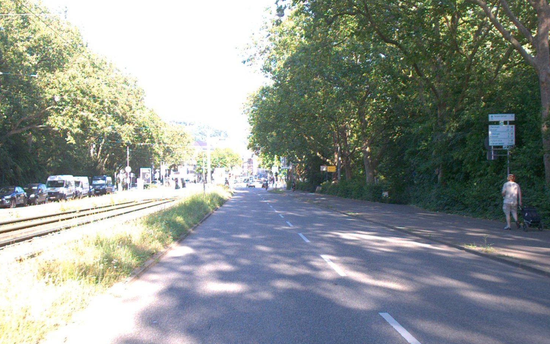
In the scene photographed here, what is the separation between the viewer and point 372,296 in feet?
27.1

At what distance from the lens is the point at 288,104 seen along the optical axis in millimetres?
49332

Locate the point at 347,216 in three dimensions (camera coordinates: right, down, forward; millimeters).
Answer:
(3320, 1982, 27707)

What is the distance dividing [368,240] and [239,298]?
8.84 meters

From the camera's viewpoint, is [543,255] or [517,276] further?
[543,255]

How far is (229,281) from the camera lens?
9.32 m

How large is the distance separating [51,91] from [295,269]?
48952mm

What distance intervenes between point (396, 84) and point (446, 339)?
135ft

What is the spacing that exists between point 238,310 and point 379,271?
417 cm

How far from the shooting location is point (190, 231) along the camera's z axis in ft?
58.6

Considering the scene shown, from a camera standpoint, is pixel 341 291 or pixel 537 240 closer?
pixel 341 291

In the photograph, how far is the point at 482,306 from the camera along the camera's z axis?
25.4 ft

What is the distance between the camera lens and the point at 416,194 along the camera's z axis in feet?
135

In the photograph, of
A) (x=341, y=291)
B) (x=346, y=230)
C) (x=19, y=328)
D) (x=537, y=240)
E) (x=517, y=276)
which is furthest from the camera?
(x=346, y=230)

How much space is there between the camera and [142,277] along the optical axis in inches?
379

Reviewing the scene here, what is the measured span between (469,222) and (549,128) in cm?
399

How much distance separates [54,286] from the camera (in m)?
6.75

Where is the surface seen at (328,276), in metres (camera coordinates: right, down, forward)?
(0.87, 1.64, 9.89)

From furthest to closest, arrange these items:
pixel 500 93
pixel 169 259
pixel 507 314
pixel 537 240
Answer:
1. pixel 500 93
2. pixel 537 240
3. pixel 169 259
4. pixel 507 314

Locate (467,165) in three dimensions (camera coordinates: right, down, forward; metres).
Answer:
(8.25, -0.27, 26.03)

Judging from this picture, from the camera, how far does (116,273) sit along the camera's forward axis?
349 inches

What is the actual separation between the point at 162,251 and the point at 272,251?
95.6 inches

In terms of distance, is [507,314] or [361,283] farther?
[361,283]
